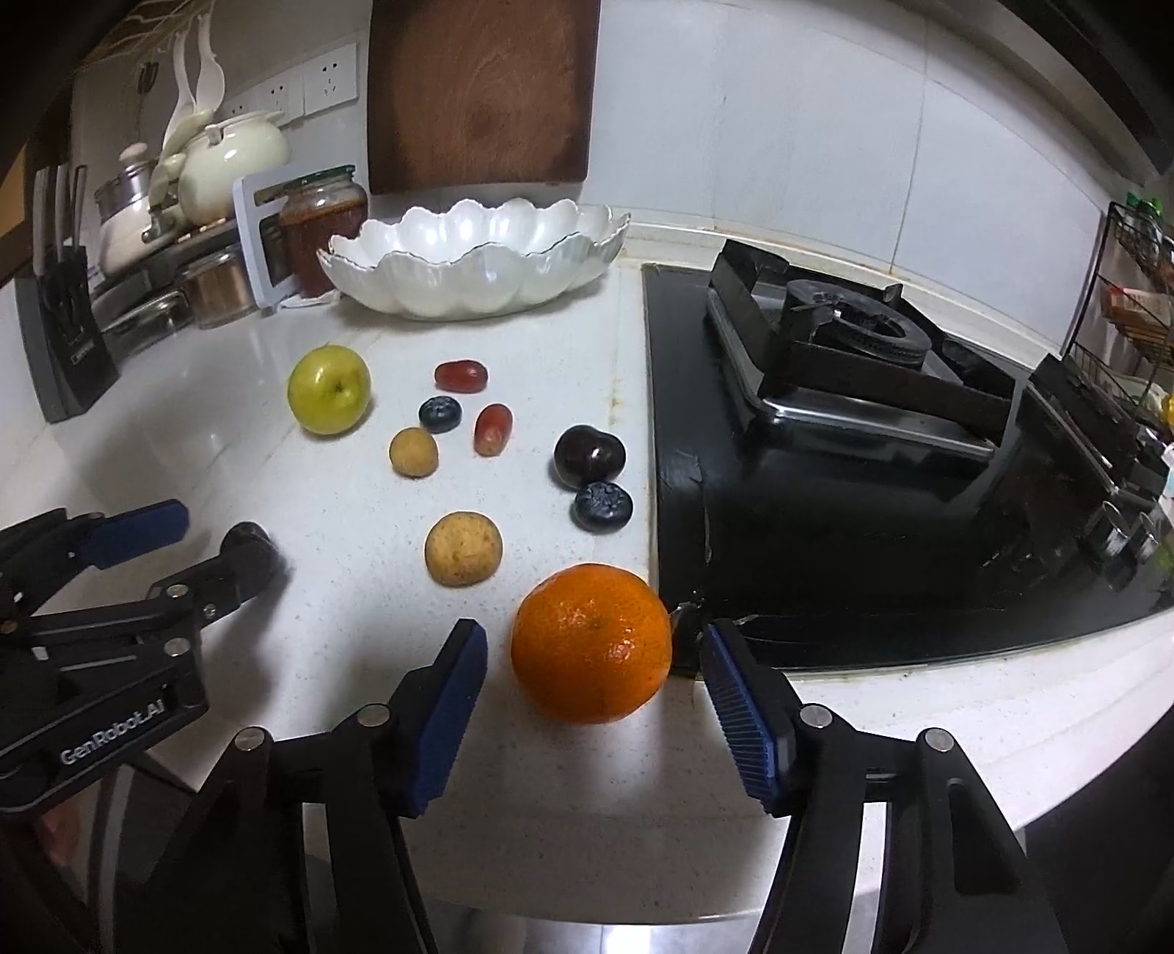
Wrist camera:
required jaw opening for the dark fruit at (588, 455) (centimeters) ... 3
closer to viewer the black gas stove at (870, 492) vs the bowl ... black gas stove
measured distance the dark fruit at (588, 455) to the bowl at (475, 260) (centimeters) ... 17
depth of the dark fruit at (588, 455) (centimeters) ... 18
